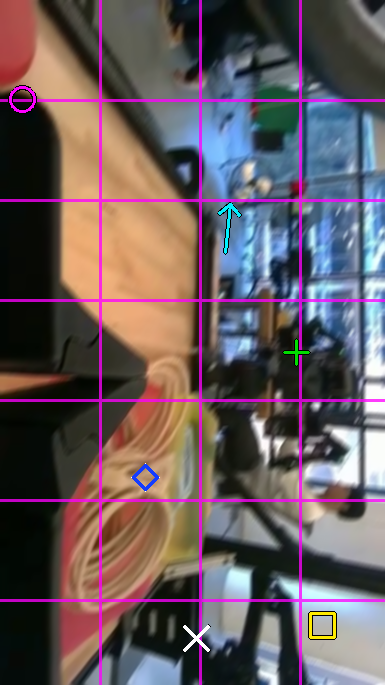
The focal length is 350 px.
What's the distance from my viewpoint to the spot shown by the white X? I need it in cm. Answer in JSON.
{"estimate_cm": 77}

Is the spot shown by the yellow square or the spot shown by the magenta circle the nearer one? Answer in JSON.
{"estimate": "spot shown by the magenta circle"}

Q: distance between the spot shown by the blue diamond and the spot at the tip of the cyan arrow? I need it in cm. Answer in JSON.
{"estimate_cm": 486}

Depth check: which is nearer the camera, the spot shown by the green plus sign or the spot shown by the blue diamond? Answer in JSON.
{"estimate": "spot shown by the blue diamond"}

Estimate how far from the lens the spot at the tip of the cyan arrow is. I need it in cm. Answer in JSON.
{"estimate_cm": 475}

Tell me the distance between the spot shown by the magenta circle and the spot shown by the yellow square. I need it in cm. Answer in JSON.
{"estimate_cm": 492}

